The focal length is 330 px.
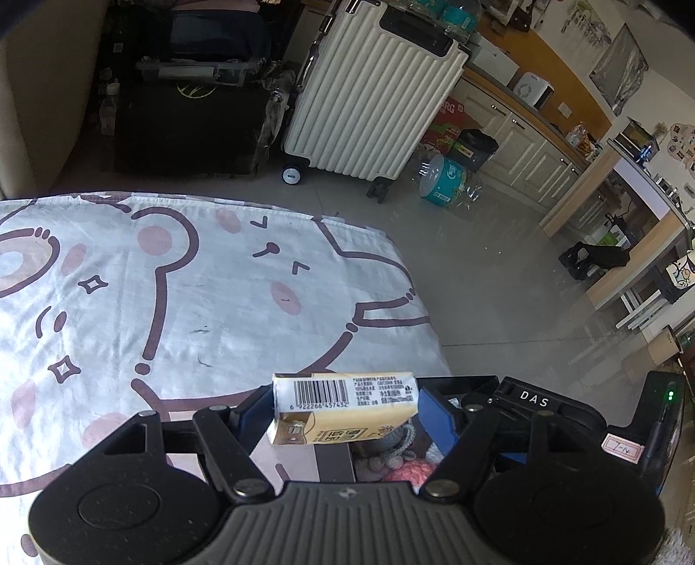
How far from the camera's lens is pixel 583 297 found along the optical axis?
53.70 inches

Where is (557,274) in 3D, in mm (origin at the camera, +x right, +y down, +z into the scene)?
(1030, -207, 1323)

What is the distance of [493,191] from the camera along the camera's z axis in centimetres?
155.8

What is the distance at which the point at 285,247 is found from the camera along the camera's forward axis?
410 mm

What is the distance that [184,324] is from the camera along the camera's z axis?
292mm

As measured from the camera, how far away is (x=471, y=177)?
1006mm

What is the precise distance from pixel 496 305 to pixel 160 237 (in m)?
0.86

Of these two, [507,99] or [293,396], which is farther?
[507,99]

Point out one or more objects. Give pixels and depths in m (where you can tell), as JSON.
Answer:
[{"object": "black box", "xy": [460, 384], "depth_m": 0.324}, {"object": "water bottle pack", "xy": [447, 180]}, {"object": "black case", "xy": [187, 126], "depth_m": 0.549}, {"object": "small yellow carton", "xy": [342, 406], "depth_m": 0.131}, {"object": "cream ribbed suitcase", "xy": [373, 91], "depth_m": 0.641}]

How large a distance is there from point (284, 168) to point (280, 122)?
0.14 meters

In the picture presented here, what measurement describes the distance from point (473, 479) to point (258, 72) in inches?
35.04

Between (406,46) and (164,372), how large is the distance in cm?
79.1

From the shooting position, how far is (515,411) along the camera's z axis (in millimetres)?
206

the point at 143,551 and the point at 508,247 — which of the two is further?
the point at 508,247

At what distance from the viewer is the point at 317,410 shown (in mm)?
128

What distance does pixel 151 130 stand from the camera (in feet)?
1.70

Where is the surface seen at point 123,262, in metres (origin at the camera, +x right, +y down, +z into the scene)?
(-0.250, -0.061, 0.297)

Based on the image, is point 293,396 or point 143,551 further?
point 293,396
